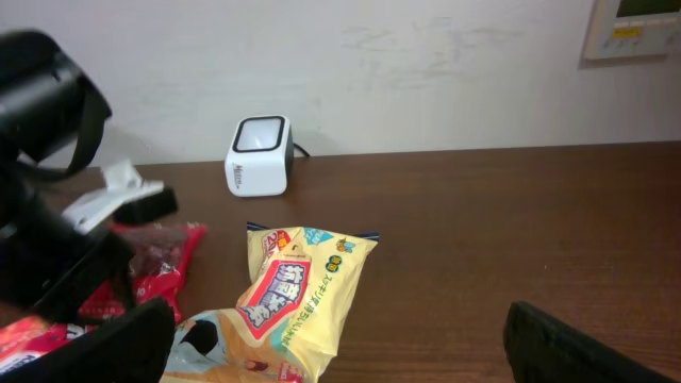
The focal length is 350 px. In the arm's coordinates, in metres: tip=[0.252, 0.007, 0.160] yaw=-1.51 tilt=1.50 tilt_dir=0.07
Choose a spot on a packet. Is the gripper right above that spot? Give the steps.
Packet: at (278, 314)
Spot straight below the gripper: below the image
Offset right in the image ≈ -0.056 m
Offset up in the image ≈ 0.118 m
Image right, in the arm's axes = (cos(yaw), sin(yaw)) = (cos(-1.51), sin(-1.51)) = (0.061, -0.998)
Image up, in the arm's axes = (-sin(yaw), cos(yaw)) = (0.998, 0.061)
Move = offset right × image right + offset up × image up = -0.056 × (0.061, -0.998) + 0.118 × (0.998, 0.061) = (0.114, 0.063) m
New position = tip + move = (0.252, 0.007) + (0.114, 0.063) = (0.366, 0.070) m
Distance to move = √(0.114² + 0.063²) = 0.130 m
Lined up (within 0.02 m)? 0.130 ≥ 0.02, so no
